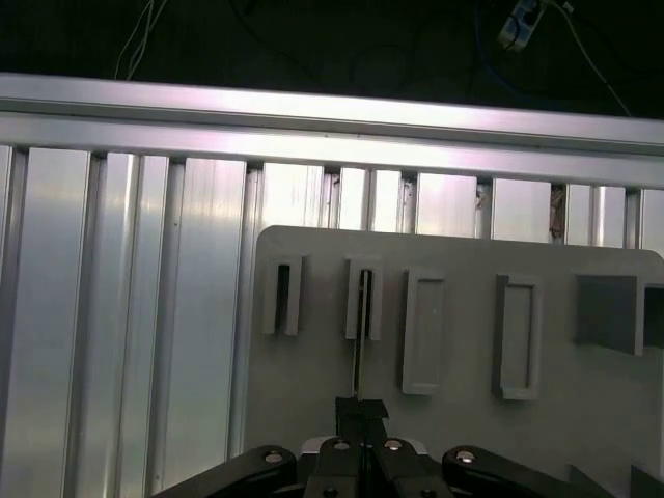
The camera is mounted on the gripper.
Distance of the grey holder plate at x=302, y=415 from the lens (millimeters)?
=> about 199 mm
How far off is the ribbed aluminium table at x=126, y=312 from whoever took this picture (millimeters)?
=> about 206 mm
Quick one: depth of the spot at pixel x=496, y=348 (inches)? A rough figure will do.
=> about 8 in
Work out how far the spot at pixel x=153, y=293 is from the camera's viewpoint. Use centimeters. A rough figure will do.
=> about 21 cm
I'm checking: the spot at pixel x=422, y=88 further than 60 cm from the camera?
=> yes
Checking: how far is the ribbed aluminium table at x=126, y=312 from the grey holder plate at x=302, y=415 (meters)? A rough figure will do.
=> about 0.10 m
